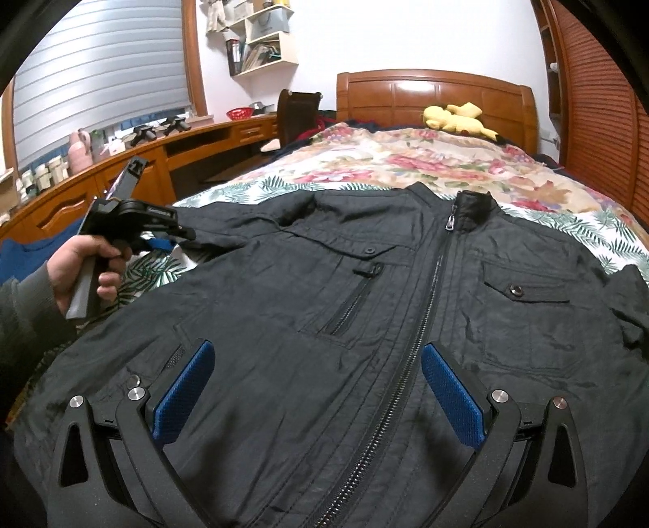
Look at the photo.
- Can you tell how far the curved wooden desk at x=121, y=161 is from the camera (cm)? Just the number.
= 79.7
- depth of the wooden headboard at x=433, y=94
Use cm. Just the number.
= 124.8
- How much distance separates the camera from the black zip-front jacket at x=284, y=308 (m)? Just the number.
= 0.212
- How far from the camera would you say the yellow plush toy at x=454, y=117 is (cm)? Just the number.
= 115.2
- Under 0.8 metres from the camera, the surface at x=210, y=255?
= Yes.
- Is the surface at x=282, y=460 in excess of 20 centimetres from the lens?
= No.
